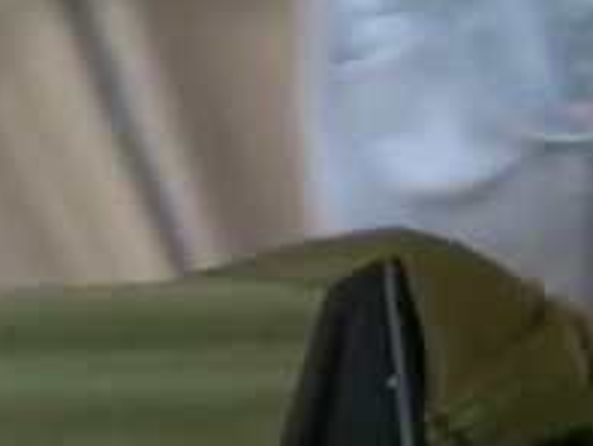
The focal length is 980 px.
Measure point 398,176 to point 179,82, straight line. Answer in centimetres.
20.9 cm.
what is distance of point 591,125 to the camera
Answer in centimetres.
43.7 cm.
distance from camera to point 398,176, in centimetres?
59.1 cm.
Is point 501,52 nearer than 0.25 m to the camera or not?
Nope.
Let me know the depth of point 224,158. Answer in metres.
0.792 m.
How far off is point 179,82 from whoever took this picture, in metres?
0.724 m.
